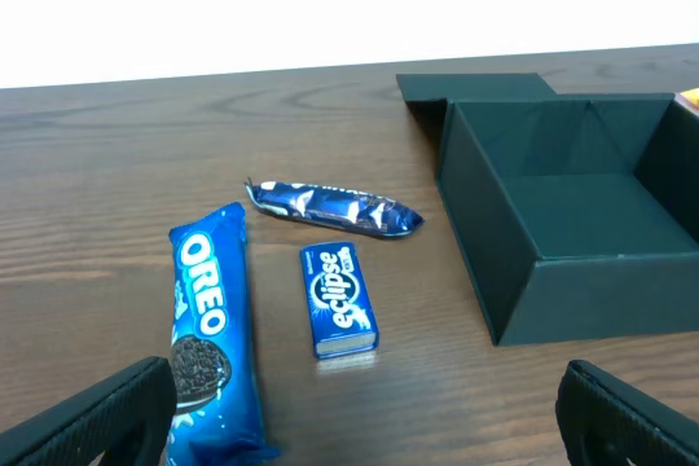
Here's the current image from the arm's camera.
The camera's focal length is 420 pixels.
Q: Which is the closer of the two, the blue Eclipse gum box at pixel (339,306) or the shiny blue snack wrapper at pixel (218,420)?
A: shiny blue snack wrapper
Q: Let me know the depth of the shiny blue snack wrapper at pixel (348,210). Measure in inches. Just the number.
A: 12.8
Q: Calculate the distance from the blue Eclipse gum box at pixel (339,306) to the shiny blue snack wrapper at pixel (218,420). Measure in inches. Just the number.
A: 3.8
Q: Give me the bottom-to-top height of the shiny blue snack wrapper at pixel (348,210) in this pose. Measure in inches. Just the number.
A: 1.1
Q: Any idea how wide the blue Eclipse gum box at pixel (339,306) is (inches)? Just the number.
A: 1.5
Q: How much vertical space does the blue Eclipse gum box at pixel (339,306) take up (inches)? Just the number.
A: 0.9
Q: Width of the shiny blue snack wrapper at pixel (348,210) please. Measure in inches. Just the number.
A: 1.2
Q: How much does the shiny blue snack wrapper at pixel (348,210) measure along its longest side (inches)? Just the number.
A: 5.5
